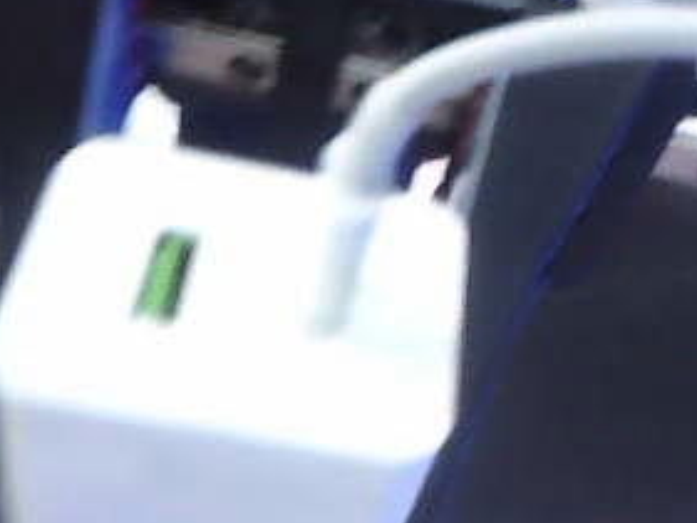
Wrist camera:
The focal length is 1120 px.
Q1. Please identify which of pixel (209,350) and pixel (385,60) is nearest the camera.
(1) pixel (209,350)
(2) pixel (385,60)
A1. 1

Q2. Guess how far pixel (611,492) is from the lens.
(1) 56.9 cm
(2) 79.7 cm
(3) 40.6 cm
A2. 1

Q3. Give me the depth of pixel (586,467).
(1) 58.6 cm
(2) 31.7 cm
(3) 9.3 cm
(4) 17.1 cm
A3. 1

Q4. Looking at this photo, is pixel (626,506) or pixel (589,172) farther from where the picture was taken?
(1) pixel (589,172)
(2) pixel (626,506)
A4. 2

